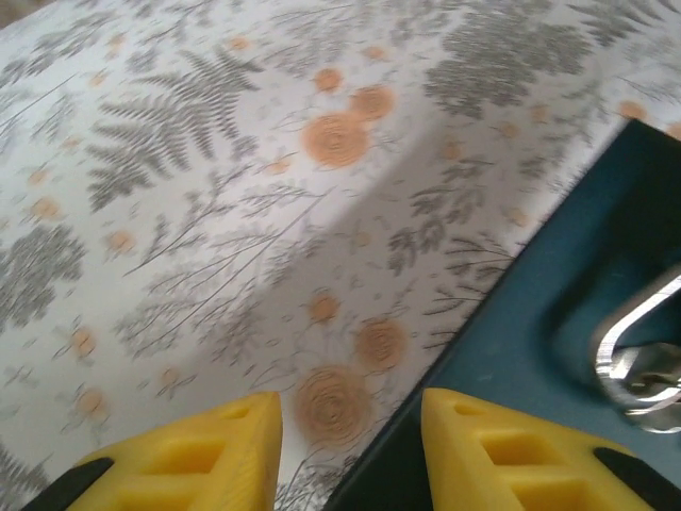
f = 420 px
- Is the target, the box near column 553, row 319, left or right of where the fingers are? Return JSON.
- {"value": "right"}
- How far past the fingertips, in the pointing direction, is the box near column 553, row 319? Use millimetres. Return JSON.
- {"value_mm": 27}
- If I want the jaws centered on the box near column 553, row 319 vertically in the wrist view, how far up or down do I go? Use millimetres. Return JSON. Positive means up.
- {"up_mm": 5}
